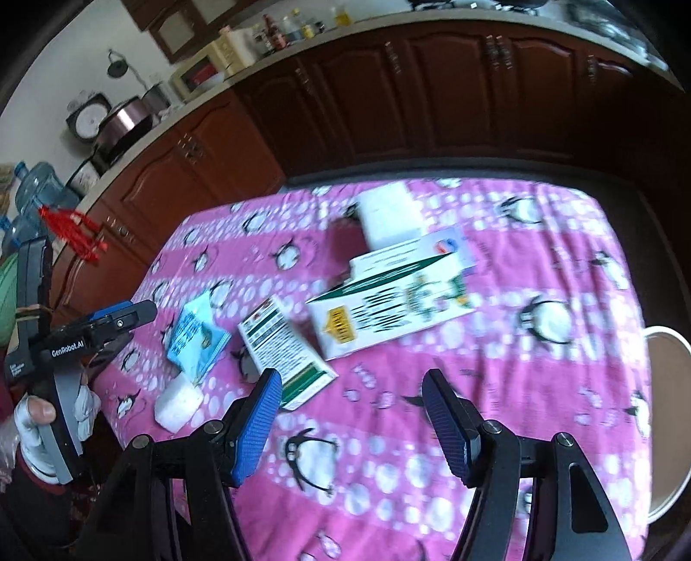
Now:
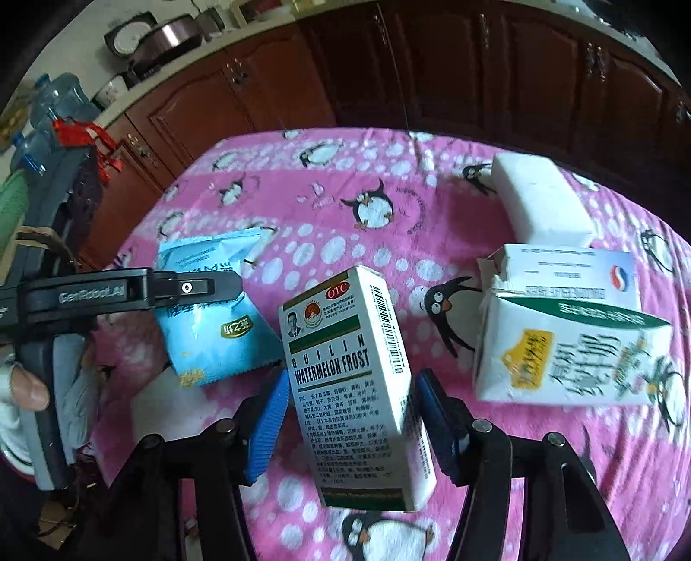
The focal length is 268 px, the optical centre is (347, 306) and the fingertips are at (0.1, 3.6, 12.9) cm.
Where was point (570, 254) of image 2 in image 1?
[400, 247]
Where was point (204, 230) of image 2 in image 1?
[186, 291]
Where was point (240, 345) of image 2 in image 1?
[217, 355]
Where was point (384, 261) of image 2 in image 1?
[293, 287]
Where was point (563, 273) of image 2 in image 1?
[393, 262]
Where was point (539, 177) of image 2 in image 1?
[383, 203]
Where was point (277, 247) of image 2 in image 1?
[234, 293]
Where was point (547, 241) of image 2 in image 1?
[385, 245]
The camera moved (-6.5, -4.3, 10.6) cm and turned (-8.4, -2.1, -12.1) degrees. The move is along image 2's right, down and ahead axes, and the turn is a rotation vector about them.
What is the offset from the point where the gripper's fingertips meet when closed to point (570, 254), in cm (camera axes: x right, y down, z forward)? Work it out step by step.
Same point in image 1: (400, 247)
Lens distortion: too large to triangulate
Estimated depth ≈ 11.6 cm
Right of the camera ≈ 13.3 cm
Down from the camera ≈ -3.1 cm
Offset = (right, down, depth) - fingertips = (13.3, -3.1, 11.6) - (0.1, 3.6, 12.9) = (13.2, -6.7, -1.3) cm
Would the fingertips close on that exact spot? no
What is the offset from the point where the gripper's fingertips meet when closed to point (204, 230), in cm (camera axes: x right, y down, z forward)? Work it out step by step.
Same point in image 1: (186, 291)
Lens distortion: too large to triangulate
Estimated depth ≈ 27.0 cm
Right of the camera ≈ -16.7 cm
Down from the camera ≈ -8.8 cm
Offset = (right, down, depth) - fingertips = (-16.7, -8.8, 27.0) - (0.1, 3.6, 12.9) = (-16.8, -12.4, 14.1) cm
Would the fingertips close on that exact spot? no
